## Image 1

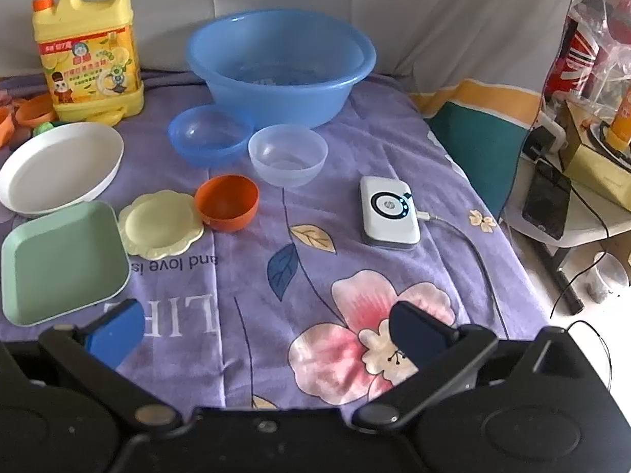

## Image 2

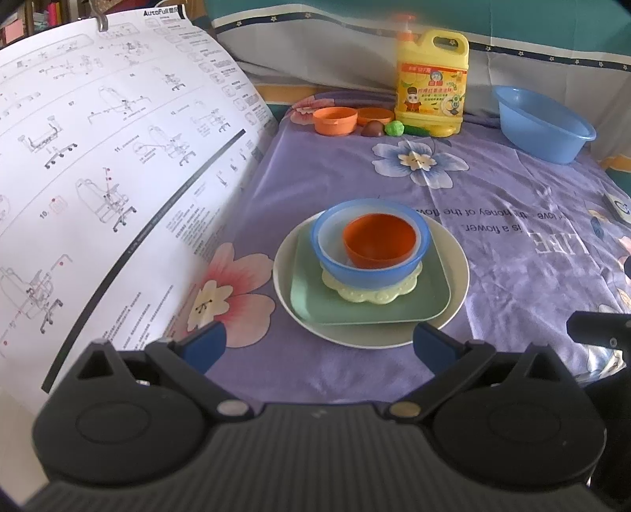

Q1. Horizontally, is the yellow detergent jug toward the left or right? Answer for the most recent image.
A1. Right

